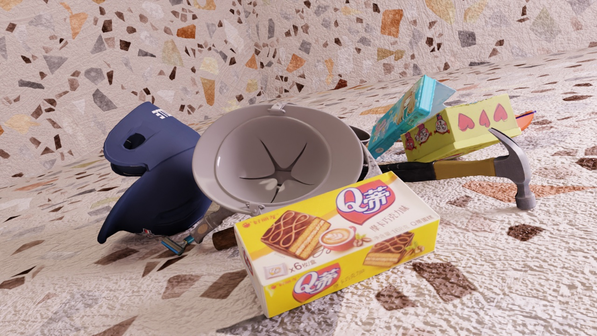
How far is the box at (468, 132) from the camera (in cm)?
78.5
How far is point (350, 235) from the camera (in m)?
0.504
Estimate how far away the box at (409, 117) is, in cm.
95.1
